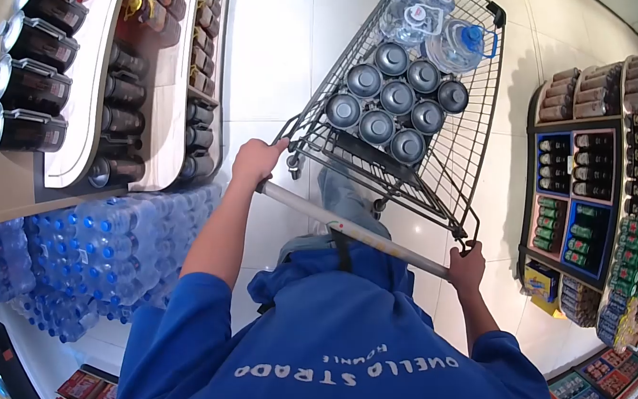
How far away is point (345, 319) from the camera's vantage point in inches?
13.97

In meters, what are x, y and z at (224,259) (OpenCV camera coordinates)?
(-0.133, 0.086, 0.396)

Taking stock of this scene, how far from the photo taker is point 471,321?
1.627ft

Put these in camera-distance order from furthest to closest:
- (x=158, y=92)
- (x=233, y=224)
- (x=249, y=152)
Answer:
(x=158, y=92)
(x=249, y=152)
(x=233, y=224)

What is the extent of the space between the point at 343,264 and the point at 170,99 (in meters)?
0.833

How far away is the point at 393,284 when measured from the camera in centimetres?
58.9

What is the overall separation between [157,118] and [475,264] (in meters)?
1.091

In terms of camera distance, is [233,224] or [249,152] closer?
[233,224]

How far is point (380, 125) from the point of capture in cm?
77.5

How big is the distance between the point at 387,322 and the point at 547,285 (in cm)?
159.7

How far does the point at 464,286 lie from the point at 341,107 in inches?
22.03

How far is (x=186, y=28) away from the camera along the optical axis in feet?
2.895

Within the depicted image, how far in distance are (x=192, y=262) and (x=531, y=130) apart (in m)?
1.873

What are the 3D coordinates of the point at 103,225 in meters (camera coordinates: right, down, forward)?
(-0.540, 0.075, 0.592)

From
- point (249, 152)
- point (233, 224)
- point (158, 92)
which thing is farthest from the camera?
point (158, 92)

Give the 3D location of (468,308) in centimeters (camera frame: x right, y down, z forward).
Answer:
(30.2, 22.4, 50.9)

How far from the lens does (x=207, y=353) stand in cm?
27.0

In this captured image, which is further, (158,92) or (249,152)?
(158,92)

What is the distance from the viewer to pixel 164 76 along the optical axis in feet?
2.986

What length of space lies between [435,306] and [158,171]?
1.641m

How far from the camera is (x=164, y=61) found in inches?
35.40

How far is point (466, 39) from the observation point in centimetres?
64.2
